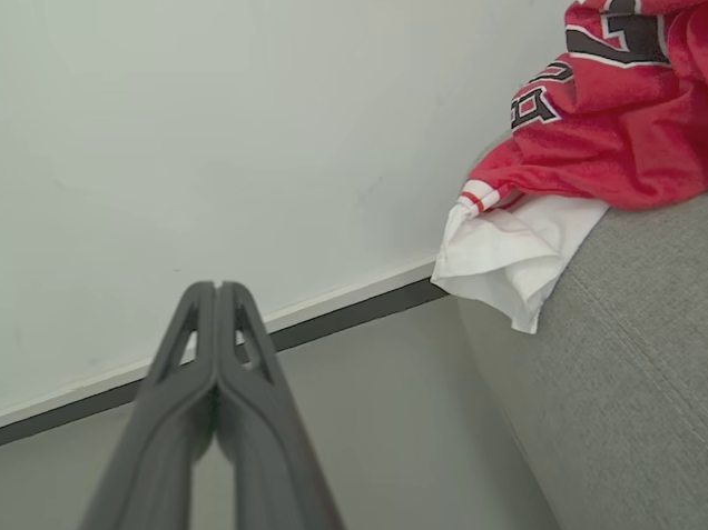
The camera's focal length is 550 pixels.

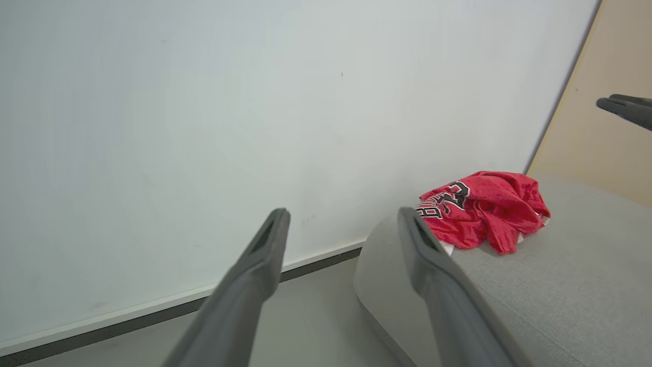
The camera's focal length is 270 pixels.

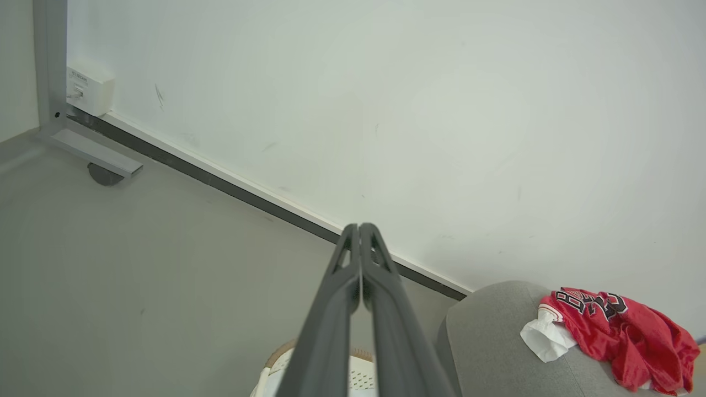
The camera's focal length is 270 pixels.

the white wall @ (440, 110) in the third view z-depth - 0.606 meters
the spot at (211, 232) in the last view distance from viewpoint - 0.640 meters
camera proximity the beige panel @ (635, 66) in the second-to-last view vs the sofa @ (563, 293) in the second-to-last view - the sofa
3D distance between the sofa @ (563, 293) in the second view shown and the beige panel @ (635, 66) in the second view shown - 1.199 meters
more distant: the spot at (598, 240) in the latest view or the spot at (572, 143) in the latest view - the spot at (598, 240) in the latest view
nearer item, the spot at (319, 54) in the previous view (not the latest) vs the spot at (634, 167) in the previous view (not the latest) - the spot at (319, 54) in the previous view (not the latest)
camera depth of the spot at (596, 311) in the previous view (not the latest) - 0.362 meters
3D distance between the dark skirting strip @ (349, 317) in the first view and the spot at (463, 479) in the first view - 0.283 meters
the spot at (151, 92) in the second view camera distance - 0.462 meters
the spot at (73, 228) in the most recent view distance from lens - 0.480 meters
